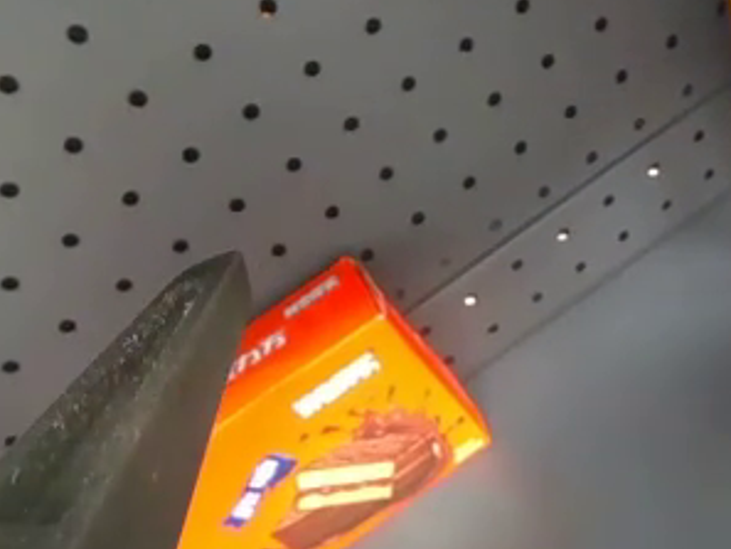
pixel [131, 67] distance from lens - 10.3 inches
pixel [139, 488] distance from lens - 3.6 inches
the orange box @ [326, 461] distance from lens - 12.4 inches
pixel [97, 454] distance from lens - 3.5 inches
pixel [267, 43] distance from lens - 10.6 inches
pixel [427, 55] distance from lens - 11.3 inches
